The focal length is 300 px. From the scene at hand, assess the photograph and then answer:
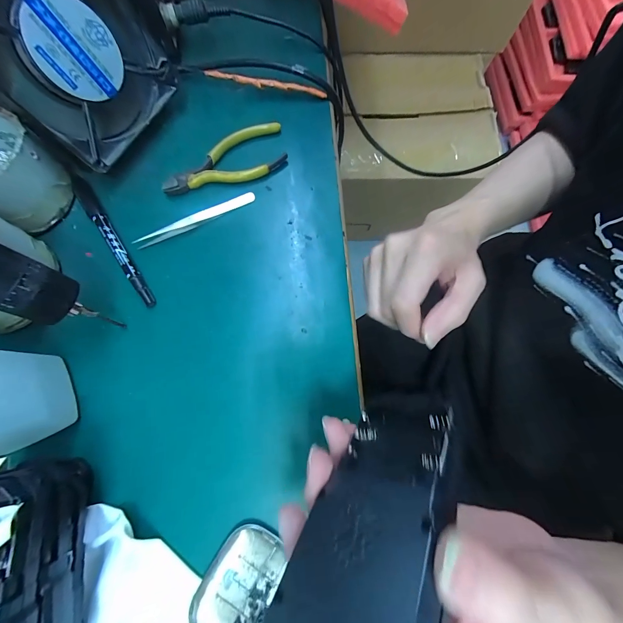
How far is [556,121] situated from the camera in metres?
0.31

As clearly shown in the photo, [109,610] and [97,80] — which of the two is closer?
[109,610]

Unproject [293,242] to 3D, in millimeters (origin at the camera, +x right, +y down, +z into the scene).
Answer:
(-16, -60, 259)

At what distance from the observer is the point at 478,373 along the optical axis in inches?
12.81

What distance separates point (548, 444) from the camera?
0.26 meters

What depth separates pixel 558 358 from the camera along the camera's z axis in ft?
0.93

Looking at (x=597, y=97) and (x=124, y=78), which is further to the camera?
(x=597, y=97)

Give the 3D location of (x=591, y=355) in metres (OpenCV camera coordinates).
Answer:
(0.215, 0.034, 0.231)

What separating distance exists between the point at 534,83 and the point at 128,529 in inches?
65.05

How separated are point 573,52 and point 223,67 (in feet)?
4.47

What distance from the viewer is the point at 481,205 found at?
0.27m

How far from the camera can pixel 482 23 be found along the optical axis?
0.78 metres

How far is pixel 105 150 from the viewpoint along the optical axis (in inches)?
9.86

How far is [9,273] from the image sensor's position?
168 mm

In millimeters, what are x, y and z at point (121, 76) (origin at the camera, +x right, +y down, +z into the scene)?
(-152, -188, 240)

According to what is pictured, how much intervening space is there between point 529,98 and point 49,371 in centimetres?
155.6

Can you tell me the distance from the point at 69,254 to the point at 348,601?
304mm

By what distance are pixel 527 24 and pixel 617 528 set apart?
1591 mm

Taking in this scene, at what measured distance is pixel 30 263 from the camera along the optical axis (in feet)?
0.58

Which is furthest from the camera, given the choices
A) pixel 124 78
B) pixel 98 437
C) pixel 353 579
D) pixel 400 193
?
pixel 400 193

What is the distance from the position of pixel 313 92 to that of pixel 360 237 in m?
0.74

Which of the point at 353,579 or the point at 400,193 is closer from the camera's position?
the point at 353,579

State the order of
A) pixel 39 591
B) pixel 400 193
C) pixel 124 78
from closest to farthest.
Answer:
1. pixel 39 591
2. pixel 124 78
3. pixel 400 193
